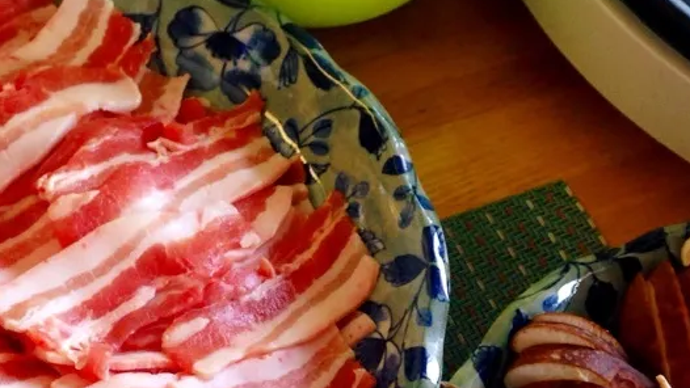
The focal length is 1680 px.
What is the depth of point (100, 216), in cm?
57.8
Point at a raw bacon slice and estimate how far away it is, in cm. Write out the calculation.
Position in the image: (114, 279)
Edges: (9, 329), (274, 198)
Apparent size = √((274 - 9)² + (329 - 198)²) = 296 px
Actual size ≈ 10.0 cm
Depth = focal length · actual size / apparent size = 1680 · 10.0 / 296 = 56.8 cm
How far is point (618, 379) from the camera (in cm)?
55.9
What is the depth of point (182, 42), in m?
0.64
